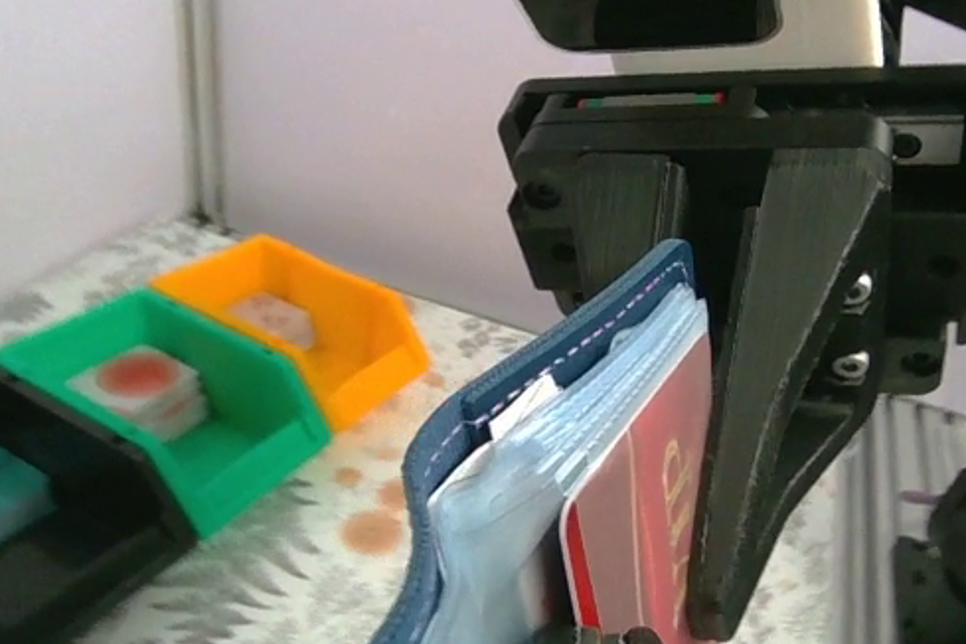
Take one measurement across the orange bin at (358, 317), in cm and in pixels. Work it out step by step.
Real span: about 18.4 cm
Edge pixels: (224, 251), (398, 388)
Apparent span = sqrt((398 - 224)^2 + (388 - 251)^2) = 221 px
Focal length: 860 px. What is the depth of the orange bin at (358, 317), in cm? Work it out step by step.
Distance = focal length * real span / apparent span = 860 * 18.4 / 221 = 71.6 cm
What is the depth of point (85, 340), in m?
0.591
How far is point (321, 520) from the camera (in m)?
0.579
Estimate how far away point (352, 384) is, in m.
0.631
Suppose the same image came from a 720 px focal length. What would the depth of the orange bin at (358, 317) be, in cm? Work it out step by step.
Distance = focal length * real span / apparent span = 720 * 18.4 / 221 = 59.9 cm
